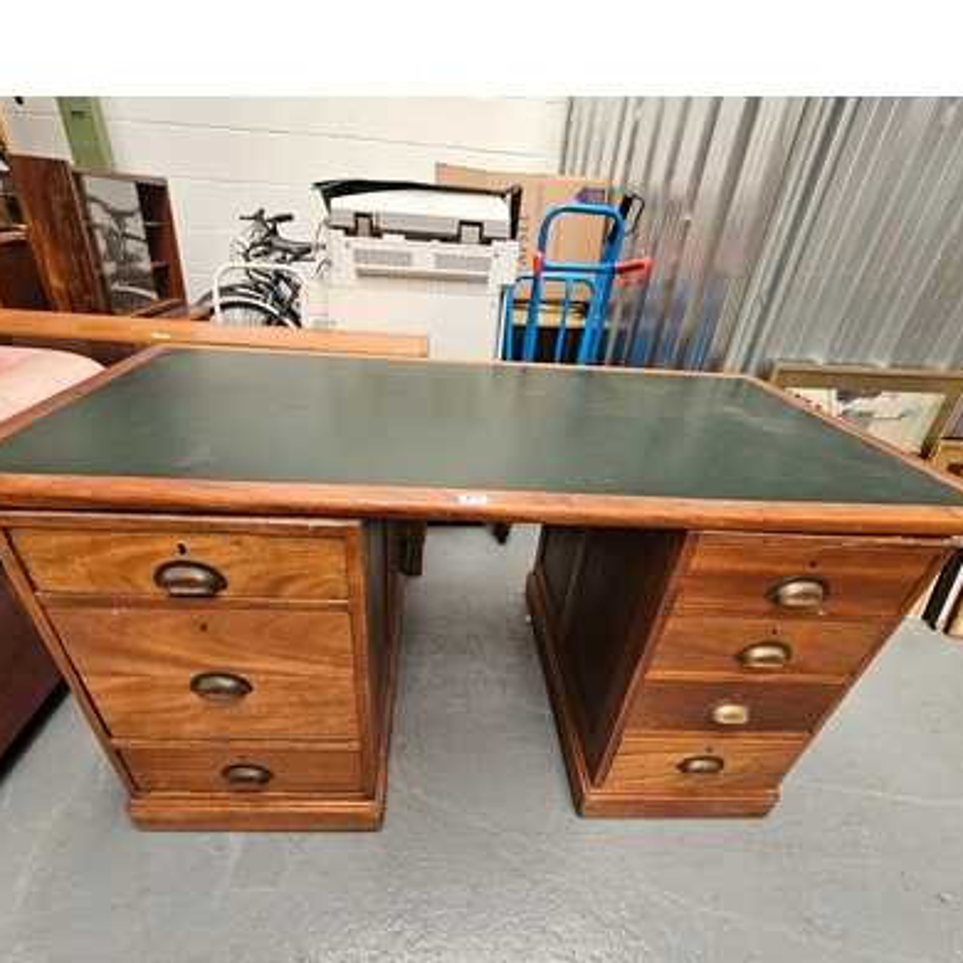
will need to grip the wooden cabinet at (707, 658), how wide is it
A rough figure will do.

46 centimeters

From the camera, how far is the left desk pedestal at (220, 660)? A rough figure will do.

86 centimeters

